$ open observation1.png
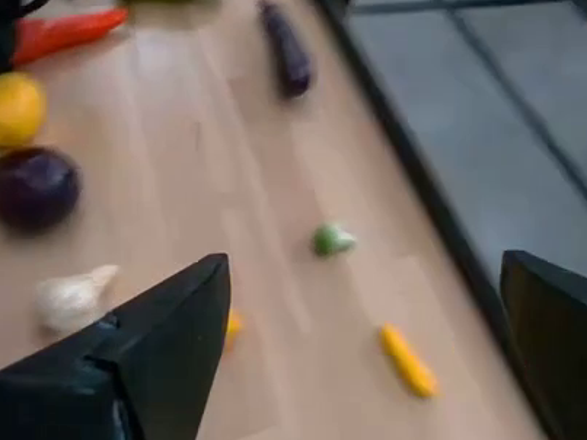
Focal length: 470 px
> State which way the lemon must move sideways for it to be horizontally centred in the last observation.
right
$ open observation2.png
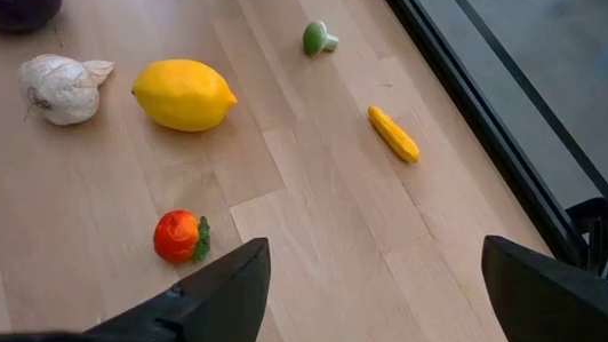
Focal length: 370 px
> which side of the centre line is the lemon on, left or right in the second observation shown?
left
